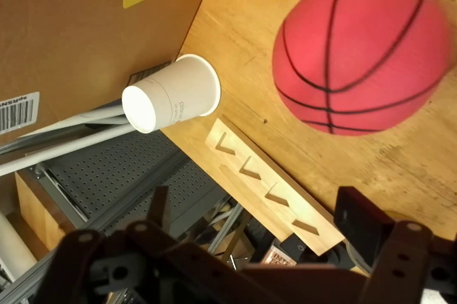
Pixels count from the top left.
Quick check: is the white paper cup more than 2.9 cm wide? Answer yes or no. Yes.
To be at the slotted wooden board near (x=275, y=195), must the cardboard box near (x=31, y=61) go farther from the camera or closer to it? farther
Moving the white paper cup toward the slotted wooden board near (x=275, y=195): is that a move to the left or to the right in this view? right
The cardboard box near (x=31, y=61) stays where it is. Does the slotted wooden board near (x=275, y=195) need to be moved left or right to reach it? left
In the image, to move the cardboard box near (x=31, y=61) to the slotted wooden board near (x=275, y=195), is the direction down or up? down
